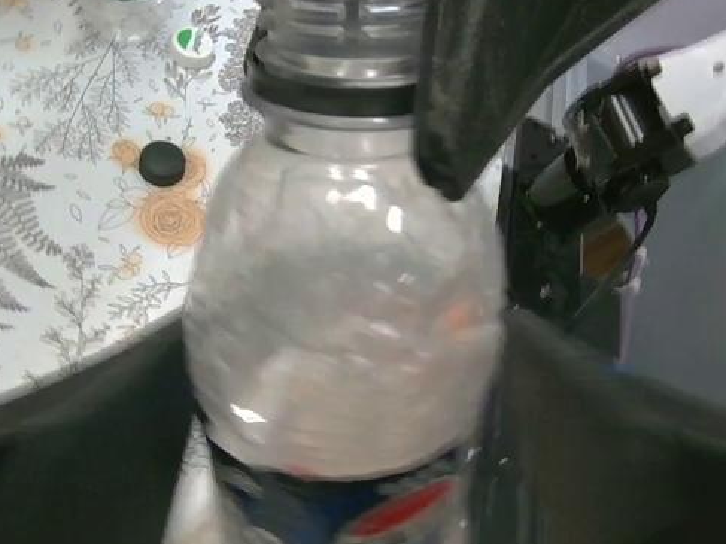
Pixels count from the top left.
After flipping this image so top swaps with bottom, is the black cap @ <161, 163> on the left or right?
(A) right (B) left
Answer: B
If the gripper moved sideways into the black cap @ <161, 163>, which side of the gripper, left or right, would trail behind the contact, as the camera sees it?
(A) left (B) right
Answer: B
